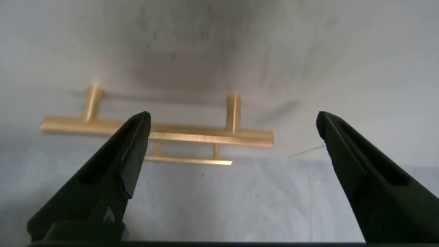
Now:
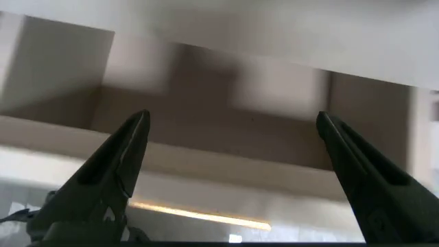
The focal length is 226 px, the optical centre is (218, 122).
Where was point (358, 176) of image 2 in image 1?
on the gripper
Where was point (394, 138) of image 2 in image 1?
out of view
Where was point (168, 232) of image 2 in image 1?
out of view
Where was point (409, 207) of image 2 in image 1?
on the gripper
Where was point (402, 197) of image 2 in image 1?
on the gripper
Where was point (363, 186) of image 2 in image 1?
on the gripper
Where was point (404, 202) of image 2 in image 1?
on the gripper
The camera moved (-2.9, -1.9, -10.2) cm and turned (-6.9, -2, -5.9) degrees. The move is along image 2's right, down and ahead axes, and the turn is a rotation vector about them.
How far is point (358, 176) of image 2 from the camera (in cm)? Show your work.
Same point in image 1: it moves with the camera, so can't triangulate
Depth by eye: about 9.0 cm
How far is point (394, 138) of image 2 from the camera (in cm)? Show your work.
Same point in image 1: out of view, so can't triangulate
Depth by eye: about 17.8 cm
